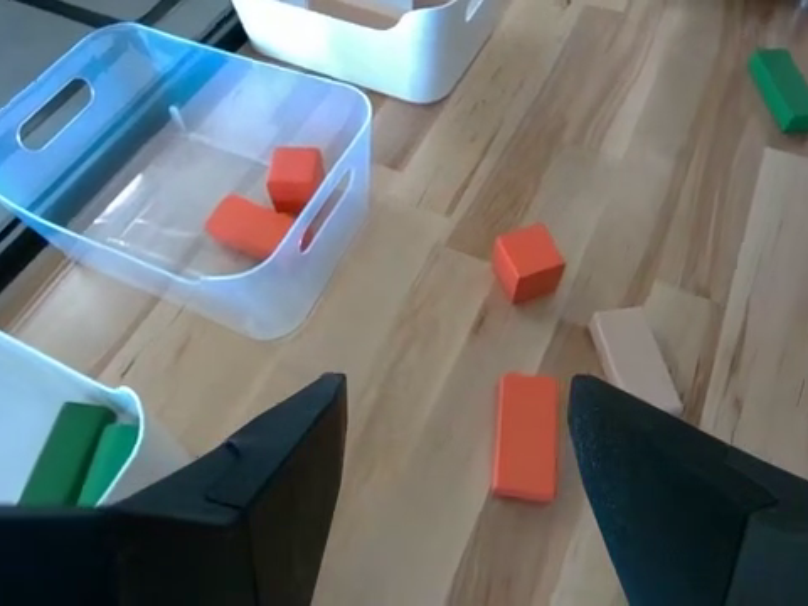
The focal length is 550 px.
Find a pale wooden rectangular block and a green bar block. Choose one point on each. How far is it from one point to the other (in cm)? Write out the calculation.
Pale wooden rectangular block: pixel (628, 352), depth ≈ 29.1 cm
Green bar block: pixel (786, 93), depth ≈ 38.5 cm
Offset in the image plane ≈ 23.2 cm
Depth offset = 38.5 - 29.1 = 9.4 cm
Straight-line distance = √(offset in the image plane² + depth offset²) = √(23.2² + 9.4²) = 25.0 cm
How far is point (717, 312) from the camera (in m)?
0.314
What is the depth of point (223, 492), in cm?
6.1
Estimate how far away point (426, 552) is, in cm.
25.5
